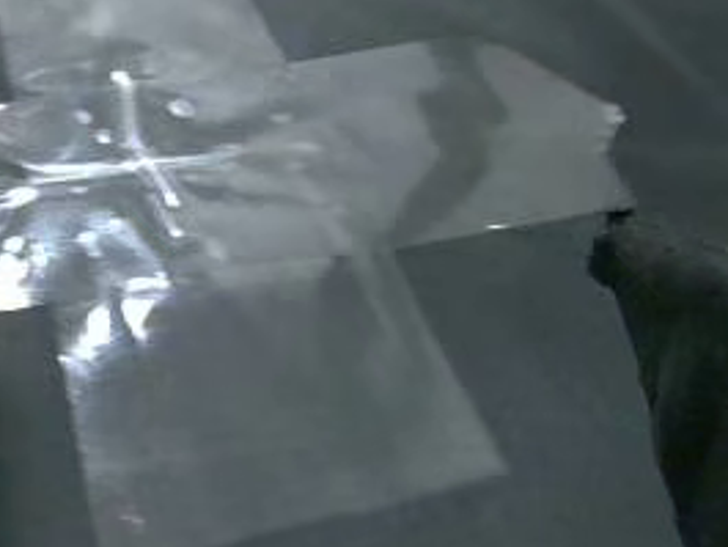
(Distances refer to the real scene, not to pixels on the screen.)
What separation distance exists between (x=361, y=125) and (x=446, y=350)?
0.056 meters

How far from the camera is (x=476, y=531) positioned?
15.8cm

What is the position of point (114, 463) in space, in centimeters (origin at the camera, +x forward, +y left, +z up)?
(16.1, 3.6, -2.7)

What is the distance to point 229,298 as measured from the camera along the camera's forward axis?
18.5 centimetres

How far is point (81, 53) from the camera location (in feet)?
0.760

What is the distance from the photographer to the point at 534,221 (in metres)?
0.202

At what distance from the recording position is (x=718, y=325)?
0.091 metres

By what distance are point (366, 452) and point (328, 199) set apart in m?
0.054

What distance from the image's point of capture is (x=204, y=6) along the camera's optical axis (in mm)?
244

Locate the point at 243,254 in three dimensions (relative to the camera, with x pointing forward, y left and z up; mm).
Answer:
(191, 21, 3)

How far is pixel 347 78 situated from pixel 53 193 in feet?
0.214

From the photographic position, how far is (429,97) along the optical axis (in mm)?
225

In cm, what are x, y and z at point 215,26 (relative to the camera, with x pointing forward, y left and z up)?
(23.9, 3.3, 5.4)

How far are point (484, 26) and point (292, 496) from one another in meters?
0.125

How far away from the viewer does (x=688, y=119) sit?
225 mm

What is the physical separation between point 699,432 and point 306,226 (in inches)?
4.34

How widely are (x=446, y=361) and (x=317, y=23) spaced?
9.5 cm

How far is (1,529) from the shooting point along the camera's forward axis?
5.91 inches
